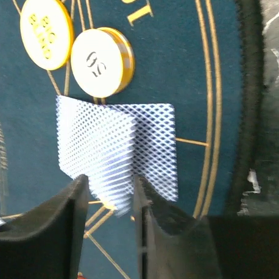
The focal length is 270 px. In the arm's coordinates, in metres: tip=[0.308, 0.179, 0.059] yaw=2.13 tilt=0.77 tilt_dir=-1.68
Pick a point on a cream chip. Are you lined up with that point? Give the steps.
Cream chip: pixel (101, 55)
Where the gripper would land if lowered straight down: (144, 157)
Error right in the image ~ -0.025 m
Error up in the image ~ 0.064 m
Image right, in the arm's axes = (cos(yaw), sin(yaw)) = (cos(2.13), sin(2.13)) = (-0.531, 0.848)
Image up, in the arm's axes = (-sin(yaw), cos(yaw)) = (-0.848, -0.531)
Move = error right * image right + error up * image up = -0.025 * (-0.531, 0.848) + 0.064 * (-0.848, -0.531) = (-0.041, -0.055) m
Goal = tip + move = (0.308, 0.179) + (-0.041, -0.055) = (0.267, 0.124) m
Distance to move = sqrt((-0.041)**2 + (-0.055)**2) = 0.069 m
Lined up (within 0.02 m)? 0.069 >= 0.02, so no
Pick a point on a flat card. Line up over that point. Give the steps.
Flat card: pixel (159, 147)
Where the gripper would land if lowered straight down: (144, 157)
Error right in the image ~ 0.010 m
Error up in the image ~ 0.010 m
Image right, in the arm's axes = (cos(yaw), sin(yaw)) = (cos(2.13), sin(2.13)) = (-0.531, 0.848)
Image up, in the arm's axes = (-sin(yaw), cos(yaw)) = (-0.848, -0.531)
Move = error right * image right + error up * image up = 0.010 * (-0.531, 0.848) + 0.010 * (-0.848, -0.531) = (-0.014, 0.003) m
Goal = tip + move = (0.308, 0.179) + (-0.014, 0.003) = (0.294, 0.182) m
Distance to move = sqrt((-0.014)**2 + 0.003**2) = 0.014 m
Lined up before moving (within 0.02 m)? 0.014 < 0.02, so yes
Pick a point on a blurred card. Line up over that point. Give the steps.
Blurred card: pixel (99, 143)
Where the gripper would land if lowered straight down: (144, 157)
Error right in the image ~ -0.030 m
Error up in the image ~ 0.006 m
Image right, in the arm's axes = (cos(yaw), sin(yaw)) = (cos(2.13), sin(2.13)) = (-0.531, 0.848)
Image up, in the arm's axes = (-sin(yaw), cos(yaw)) = (-0.848, -0.531)
Move = error right * image right + error up * image up = -0.030 * (-0.531, 0.848) + 0.006 * (-0.848, -0.531) = (0.011, -0.029) m
Goal = tip + move = (0.308, 0.179) + (0.011, -0.029) = (0.319, 0.150) m
Distance to move = sqrt(0.011**2 + (-0.029)**2) = 0.031 m
Lined up before moving (within 0.02 m)? 0.031 >= 0.02, so no
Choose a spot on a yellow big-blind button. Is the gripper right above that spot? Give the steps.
Yellow big-blind button: pixel (47, 33)
Where the gripper would land if lowered straight down: (144, 157)
Error right in the image ~ -0.080 m
Error up in the image ~ 0.075 m
Image right, in the arm's axes = (cos(yaw), sin(yaw)) = (cos(2.13), sin(2.13)) = (-0.531, 0.848)
Image up, in the arm's axes = (-sin(yaw), cos(yaw)) = (-0.848, -0.531)
Move = error right * image right + error up * image up = -0.080 * (-0.531, 0.848) + 0.075 * (-0.848, -0.531) = (-0.021, -0.108) m
Goal = tip + move = (0.308, 0.179) + (-0.021, -0.108) = (0.287, 0.071) m
Distance to move = sqrt((-0.021)**2 + (-0.108)**2) = 0.110 m
Lined up (within 0.02 m)? 0.110 >= 0.02, so no
